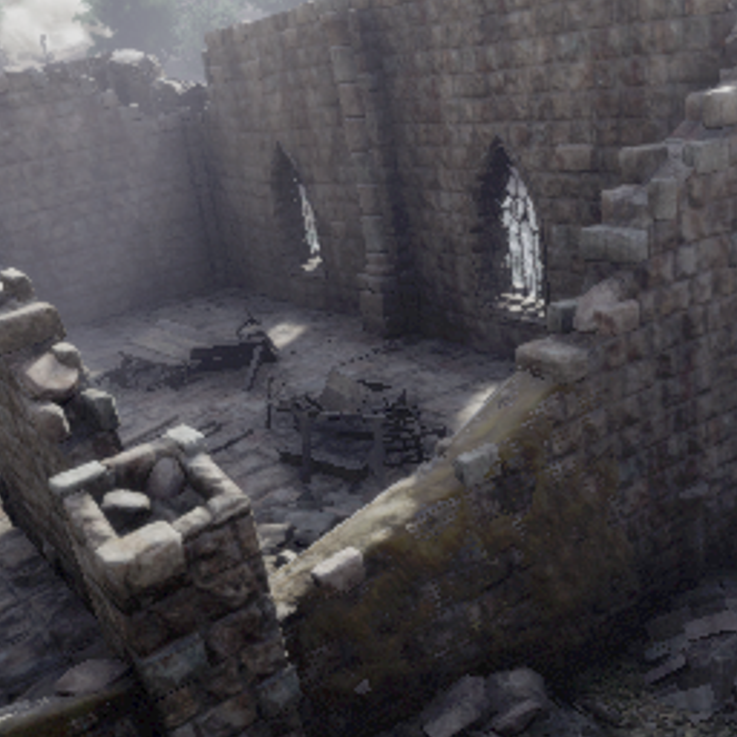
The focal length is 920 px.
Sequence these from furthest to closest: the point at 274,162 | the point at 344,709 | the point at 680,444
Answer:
1. the point at 274,162
2. the point at 680,444
3. the point at 344,709

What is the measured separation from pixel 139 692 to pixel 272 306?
60.6 feet

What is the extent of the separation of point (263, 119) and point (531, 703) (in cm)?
1780

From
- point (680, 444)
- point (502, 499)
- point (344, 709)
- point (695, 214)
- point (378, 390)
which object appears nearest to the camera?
point (344, 709)

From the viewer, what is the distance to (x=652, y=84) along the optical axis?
46.1ft

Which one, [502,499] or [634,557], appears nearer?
[502,499]

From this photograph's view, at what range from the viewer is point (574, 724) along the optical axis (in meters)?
10.5

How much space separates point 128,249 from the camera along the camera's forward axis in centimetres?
2802

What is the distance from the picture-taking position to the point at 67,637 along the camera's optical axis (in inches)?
447

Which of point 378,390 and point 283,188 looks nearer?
point 378,390

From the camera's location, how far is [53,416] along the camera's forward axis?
9.65 meters

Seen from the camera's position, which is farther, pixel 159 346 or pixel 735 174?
pixel 159 346

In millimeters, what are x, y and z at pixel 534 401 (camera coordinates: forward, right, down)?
(10868, 1979, 443)

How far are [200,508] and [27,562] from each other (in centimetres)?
657

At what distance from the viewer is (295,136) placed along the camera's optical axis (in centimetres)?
2326

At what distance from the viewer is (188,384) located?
20.7 m

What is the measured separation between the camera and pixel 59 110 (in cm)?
2649

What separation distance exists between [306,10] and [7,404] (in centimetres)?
1296

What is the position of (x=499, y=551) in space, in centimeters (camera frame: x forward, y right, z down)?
(1080, 159, 223)

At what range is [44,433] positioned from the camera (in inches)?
384

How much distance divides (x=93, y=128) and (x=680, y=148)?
19.3m

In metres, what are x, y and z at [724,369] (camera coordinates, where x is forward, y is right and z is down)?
(12.50, 4.89, 0.07)

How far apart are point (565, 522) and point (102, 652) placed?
19.3 feet
